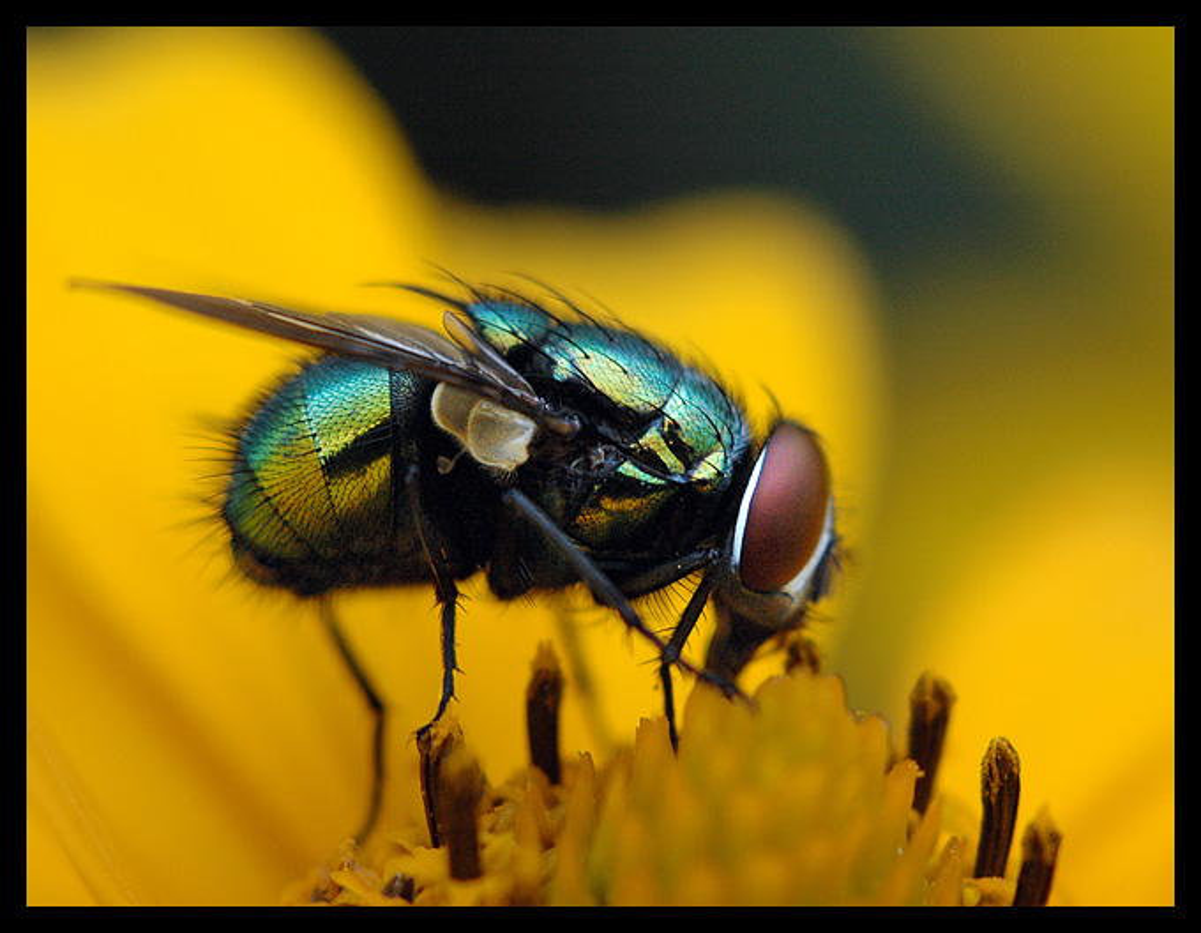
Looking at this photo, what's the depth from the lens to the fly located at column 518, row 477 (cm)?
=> 2.5
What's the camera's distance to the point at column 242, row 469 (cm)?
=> 2.6
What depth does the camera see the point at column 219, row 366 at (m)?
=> 0.033
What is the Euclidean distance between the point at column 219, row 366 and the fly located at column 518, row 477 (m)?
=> 0.009
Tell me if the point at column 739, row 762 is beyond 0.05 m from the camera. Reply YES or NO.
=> NO
